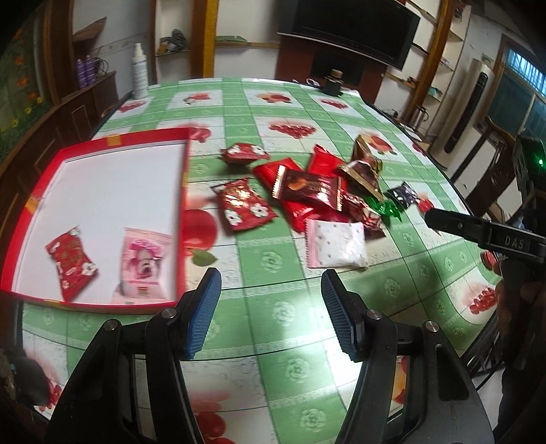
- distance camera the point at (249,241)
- about 8.3 inches
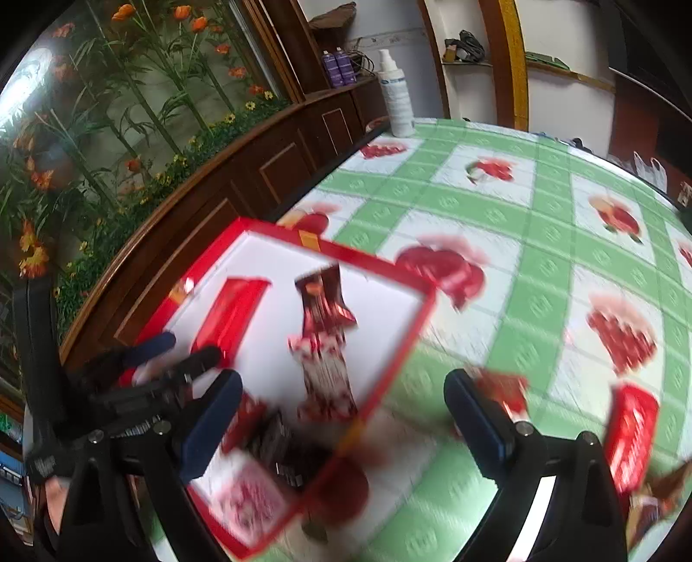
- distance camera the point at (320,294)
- about 9.0 inches
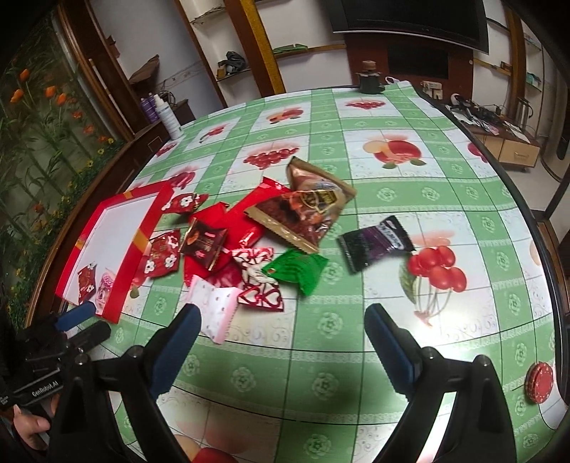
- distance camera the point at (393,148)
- about 10.9 inches
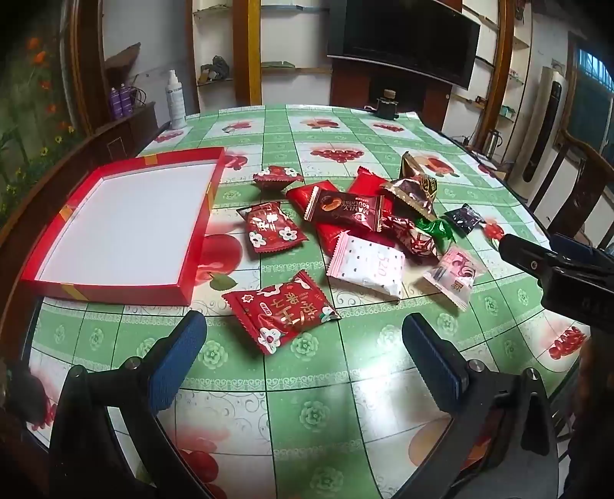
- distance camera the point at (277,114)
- about 22.2 inches
